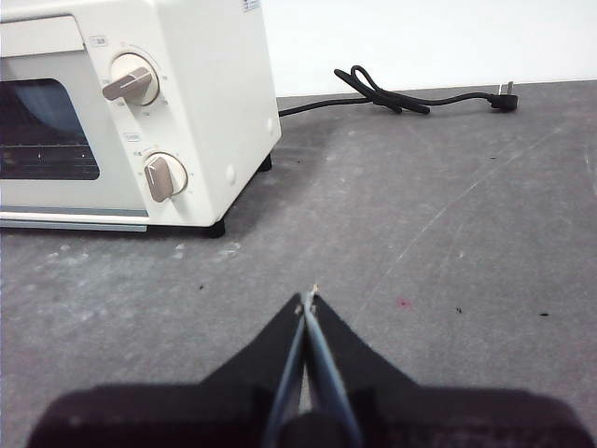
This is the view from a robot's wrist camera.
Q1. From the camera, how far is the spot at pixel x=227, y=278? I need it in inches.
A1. 13.6 in.

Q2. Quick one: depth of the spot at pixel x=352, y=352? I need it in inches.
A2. 3.6 in.

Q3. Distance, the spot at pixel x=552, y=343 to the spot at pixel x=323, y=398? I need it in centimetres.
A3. 21.9 cm.

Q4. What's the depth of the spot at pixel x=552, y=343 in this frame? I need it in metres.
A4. 0.257 m.

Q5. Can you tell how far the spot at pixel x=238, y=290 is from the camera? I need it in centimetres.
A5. 33.0 cm.

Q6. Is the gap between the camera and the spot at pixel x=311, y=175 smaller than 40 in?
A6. Yes.

